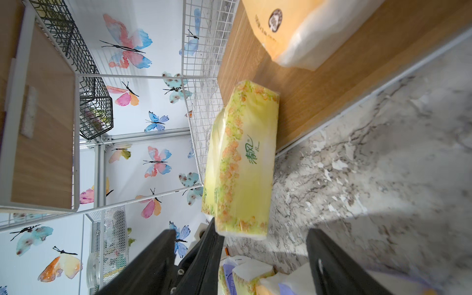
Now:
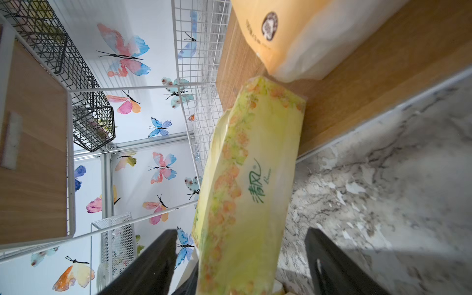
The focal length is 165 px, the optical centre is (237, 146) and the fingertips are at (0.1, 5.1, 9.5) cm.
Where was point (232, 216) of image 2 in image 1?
[237, 173]
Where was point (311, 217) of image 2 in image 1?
[302, 197]
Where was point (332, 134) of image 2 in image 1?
[322, 117]
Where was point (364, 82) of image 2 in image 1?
[348, 71]
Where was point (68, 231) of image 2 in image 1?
[73, 205]
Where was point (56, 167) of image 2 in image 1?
[64, 144]
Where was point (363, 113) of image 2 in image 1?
[347, 97]
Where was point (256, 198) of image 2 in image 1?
[251, 160]
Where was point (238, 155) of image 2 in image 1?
[236, 133]
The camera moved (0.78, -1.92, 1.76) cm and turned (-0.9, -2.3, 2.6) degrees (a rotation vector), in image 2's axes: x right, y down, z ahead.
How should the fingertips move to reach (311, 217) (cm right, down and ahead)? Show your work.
Match in image 1: (302, 197)
Lens distortion: small
Corrected for the turn = (302, 197) rotated by (0.9, 2.3, -2.6) degrees = (312, 192)
Shift in y = 192 - 217 = -25 px
Pixels from centre = 192 - 146 = 46 px
Depth = (focal length * move down - pixels from centre * move ahead) / shift = (165 * (-1.92) - 46 * 1.76) / (-25) = (-316.8 - 80.96) / (-25) = -397.76 / (-25) = 15.9 cm
Right of the camera ~ 7.2 cm
Down from the camera ~ 6.4 cm
Offset = (right, down, depth) - fingertips = (7.2, 6.4, 15.9) - (0.1, 5.1, 9.5) = (7.1, 1.3, 6.4) cm
Would closing now pinch that exact spot? no
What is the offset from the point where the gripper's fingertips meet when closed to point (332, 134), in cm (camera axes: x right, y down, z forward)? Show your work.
Match in image 1: (322, 117)
Lens distortion: small
Corrected for the turn = (322, 117) rotated by (0.9, 2.3, -2.6) degrees = (329, 110)
Shift in y = 110 - 134 = -24 px
Pixels from centre = 110 - 146 = -36 px
Depth = (focal length * move down - pixels from centre * move ahead) / shift = (165 * (-1.92) - (-36) * 1.76) / (-24) = (-316.8 - (-63.36)) / (-24) = -253.44 / (-24) = 10.6 cm
Right of the camera = (x - centre x) * depth / focal length = (332 - 237) * 10.6 / 165 = 6.1 cm
Down from the camera = (y - centre y) * depth / focal length = (134 - 146) * 10.6 / 165 = -0.8 cm
Offset = (right, down, depth) - fingertips = (6.1, -0.8, 10.6) - (0.1, 5.1, 9.5) = (6.0, -5.9, 1.1) cm
Would closing now pinch that exact spot? no
